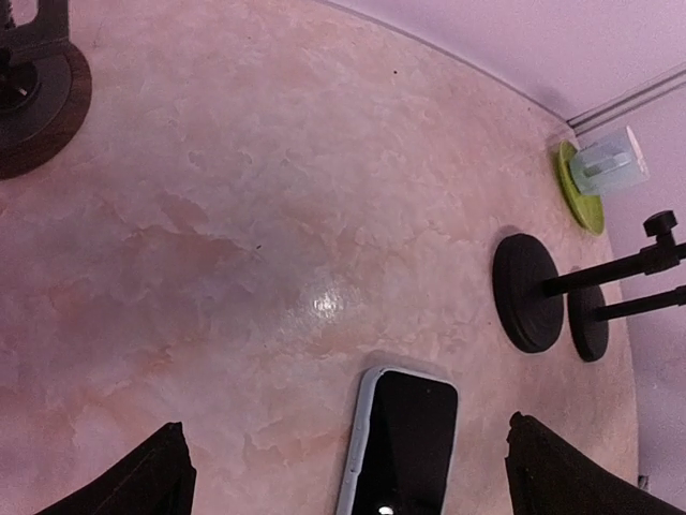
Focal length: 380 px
Depth estimate for the point at (x=331, y=67), please. Give it in cm. No need to be exact.
26 centimetres
Depth estimate for the point at (x=163, y=144), please. Give it in cm. No need to be exact.
18 centimetres
Depth estimate for the point at (x=383, y=489), please. Give it in cm. No need to be exact.
18 centimetres
Depth estimate for the point at (x=471, y=264), please. Give it in cm. No need to be exact.
29 centimetres
Depth estimate for the point at (x=91, y=141), please. Give it in cm. No need to be exact.
15 centimetres
Depth estimate for the point at (x=280, y=49), please. Give it in cm. No need to be exact.
24 centimetres
